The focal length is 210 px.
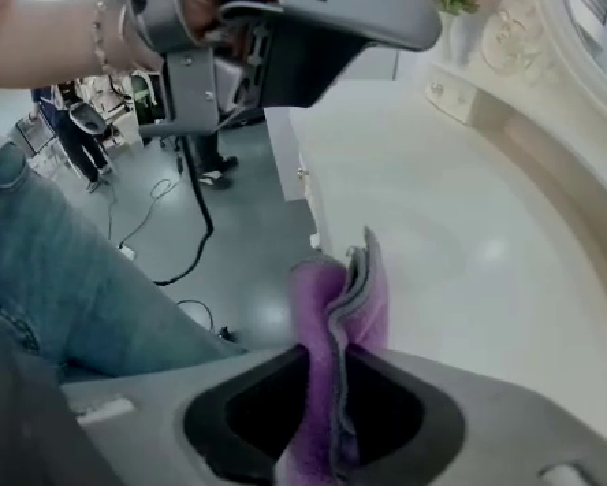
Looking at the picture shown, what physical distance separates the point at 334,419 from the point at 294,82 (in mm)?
202

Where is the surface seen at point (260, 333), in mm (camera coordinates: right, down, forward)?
(-199, 404, 887)

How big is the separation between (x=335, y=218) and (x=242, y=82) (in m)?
0.127

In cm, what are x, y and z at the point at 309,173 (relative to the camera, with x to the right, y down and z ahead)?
(0.6, -8.2, 23.5)

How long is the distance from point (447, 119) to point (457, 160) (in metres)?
0.159

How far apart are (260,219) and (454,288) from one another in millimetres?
1205

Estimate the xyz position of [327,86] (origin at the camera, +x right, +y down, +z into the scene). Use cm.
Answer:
(1.4, -10.4, 11.7)

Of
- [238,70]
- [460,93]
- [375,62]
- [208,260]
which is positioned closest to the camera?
[238,70]

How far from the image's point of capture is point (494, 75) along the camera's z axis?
0.821 ft

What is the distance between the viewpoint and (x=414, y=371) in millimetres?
65

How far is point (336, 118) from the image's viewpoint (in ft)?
1.032

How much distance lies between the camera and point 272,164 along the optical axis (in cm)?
157.6

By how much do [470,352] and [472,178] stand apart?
0.209 meters

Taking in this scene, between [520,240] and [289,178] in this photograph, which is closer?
[520,240]

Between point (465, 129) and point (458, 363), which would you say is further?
point (465, 129)

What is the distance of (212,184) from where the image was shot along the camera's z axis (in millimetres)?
1538

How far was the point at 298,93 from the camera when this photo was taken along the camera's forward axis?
124mm

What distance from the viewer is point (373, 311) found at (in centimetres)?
10.8

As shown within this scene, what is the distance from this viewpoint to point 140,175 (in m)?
1.835

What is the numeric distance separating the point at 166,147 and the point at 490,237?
287.9 centimetres

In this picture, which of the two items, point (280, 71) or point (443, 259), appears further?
point (443, 259)

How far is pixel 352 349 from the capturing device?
93 millimetres

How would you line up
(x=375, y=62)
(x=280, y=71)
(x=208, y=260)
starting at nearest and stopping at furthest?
(x=280, y=71) → (x=375, y=62) → (x=208, y=260)
